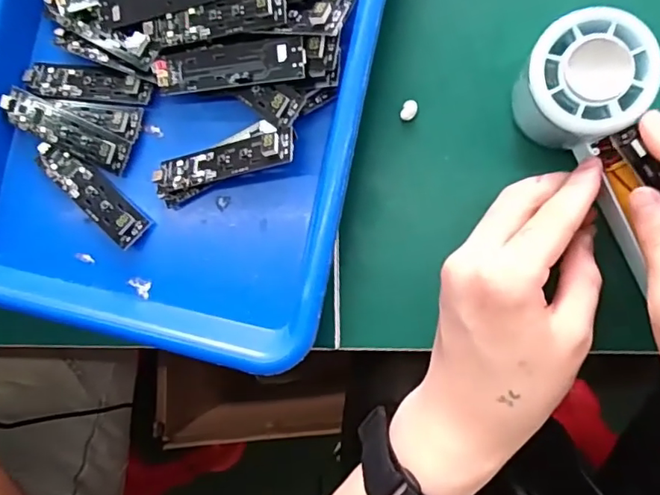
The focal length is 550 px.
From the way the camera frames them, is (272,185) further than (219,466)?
No

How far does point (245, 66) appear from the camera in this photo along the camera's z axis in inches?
12.35

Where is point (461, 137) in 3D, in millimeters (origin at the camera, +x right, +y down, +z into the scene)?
(76, -64, 317)

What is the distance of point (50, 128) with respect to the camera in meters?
0.353

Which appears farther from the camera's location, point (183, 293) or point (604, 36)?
point (183, 293)

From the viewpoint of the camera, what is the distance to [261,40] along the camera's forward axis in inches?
12.30

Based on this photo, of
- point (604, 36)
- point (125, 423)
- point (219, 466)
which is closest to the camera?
point (604, 36)

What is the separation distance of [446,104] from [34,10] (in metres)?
0.276

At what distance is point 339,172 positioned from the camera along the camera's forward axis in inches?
11.78

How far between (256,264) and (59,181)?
0.455ft

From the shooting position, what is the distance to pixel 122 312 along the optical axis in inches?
12.97

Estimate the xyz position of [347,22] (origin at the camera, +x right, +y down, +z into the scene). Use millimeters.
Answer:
(10, -130, 311)

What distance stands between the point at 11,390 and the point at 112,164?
1.047ft

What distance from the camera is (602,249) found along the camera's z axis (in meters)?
0.295

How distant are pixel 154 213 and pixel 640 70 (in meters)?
0.277

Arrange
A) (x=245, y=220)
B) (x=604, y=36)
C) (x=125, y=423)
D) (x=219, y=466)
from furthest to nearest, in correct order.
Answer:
(x=219, y=466) > (x=125, y=423) > (x=245, y=220) > (x=604, y=36)

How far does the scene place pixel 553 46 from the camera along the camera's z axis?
0.255 meters

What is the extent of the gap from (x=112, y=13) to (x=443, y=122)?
0.706 ft

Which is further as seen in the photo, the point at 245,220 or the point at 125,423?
the point at 125,423

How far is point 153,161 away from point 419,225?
0.565ft

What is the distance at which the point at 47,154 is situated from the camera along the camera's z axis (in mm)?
353

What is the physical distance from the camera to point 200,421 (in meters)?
0.708

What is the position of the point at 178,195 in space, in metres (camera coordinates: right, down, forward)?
(-0.093, -0.032, 0.333)
